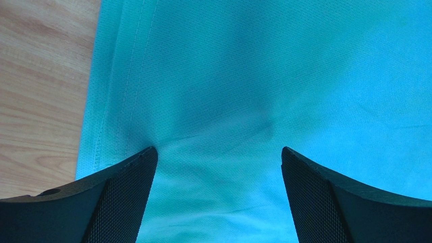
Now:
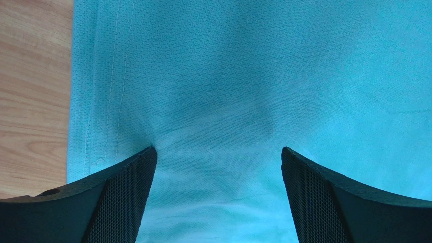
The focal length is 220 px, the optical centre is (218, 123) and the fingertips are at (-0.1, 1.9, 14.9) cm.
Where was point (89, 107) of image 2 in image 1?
[102, 115]
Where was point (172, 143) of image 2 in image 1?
[177, 152]
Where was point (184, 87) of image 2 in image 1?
[193, 99]
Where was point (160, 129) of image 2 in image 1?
[167, 138]
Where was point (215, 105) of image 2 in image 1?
[221, 117]
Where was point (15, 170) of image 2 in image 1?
[24, 184]
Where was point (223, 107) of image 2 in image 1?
[228, 119]
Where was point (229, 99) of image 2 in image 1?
[235, 112]
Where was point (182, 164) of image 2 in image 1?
[187, 173]
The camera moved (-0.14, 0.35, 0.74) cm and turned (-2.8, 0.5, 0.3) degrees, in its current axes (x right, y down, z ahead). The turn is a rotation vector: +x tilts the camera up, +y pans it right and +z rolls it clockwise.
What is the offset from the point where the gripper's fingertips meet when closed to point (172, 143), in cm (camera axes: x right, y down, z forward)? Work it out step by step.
Match in image 1: (177, 152)
Lens distortion: small
Without the rotation = (177, 152) rotated by (2.8, -0.5, -0.3) degrees = (175, 141)
Parallax in x = 175 - 172 = 3 px, too small to triangulate
Depth ≈ 15.3 cm
Right of the camera = (x - centre x) * depth / focal length = (172 - 218) * 15.3 / 220 = -3.2 cm
Down from the camera = (y - centre y) * depth / focal length = (143 - 123) * 15.3 / 220 = 1.4 cm
Offset = (right, down, depth) - fingertips = (-3.2, 1.4, 15.3) - (-0.1, 1.9, 14.9) = (-3.1, -0.5, 0.4) cm
Between the fingers? maybe
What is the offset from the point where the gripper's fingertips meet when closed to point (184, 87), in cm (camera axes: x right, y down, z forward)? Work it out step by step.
Match in image 1: (193, 99)
Lens distortion: small
Without the rotation = (193, 99) rotated by (2.8, -0.5, -0.3) degrees = (191, 88)
Parallax in x = 191 - 184 = 7 px, too small to triangulate
Depth ≈ 13.0 cm
Right of the camera = (x - centre x) * depth / focal length = (184 - 218) * 13.0 / 220 = -2.0 cm
Down from the camera = (y - centre y) * depth / focal length = (87 - 123) * 13.0 / 220 = -2.1 cm
Offset = (right, down, depth) - fingertips = (-2.0, -2.1, 13.0) - (-0.1, 1.9, 14.9) = (-1.9, -4.0, -1.9) cm
Between the fingers? no
